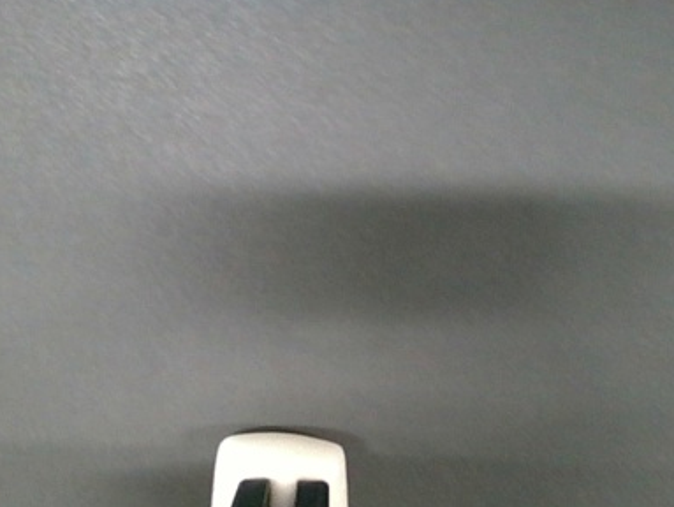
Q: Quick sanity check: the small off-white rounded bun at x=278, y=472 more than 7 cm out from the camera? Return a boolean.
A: true
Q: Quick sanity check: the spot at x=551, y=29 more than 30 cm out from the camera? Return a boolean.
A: false
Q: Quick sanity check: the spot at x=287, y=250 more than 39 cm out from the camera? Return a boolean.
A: false
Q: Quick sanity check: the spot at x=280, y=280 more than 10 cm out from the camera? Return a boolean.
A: true
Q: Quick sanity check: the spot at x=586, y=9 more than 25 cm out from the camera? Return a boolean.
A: false
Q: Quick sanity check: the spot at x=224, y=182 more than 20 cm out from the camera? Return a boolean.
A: false
